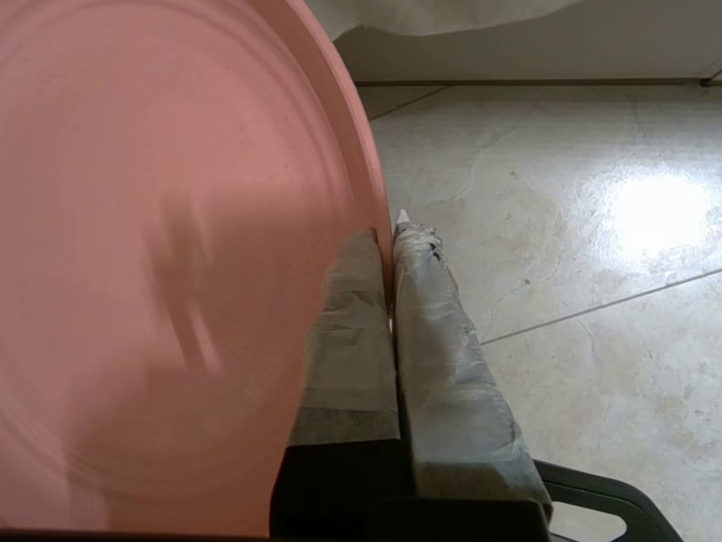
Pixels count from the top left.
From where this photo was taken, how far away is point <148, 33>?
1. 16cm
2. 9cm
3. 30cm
1.
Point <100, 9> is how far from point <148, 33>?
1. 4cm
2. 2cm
2.
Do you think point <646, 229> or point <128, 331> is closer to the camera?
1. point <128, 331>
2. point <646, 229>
1.
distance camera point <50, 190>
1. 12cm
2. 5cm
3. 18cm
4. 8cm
3.
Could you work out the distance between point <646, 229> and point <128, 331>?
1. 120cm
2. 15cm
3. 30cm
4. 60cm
4.
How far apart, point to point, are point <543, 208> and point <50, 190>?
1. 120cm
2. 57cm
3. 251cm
2.
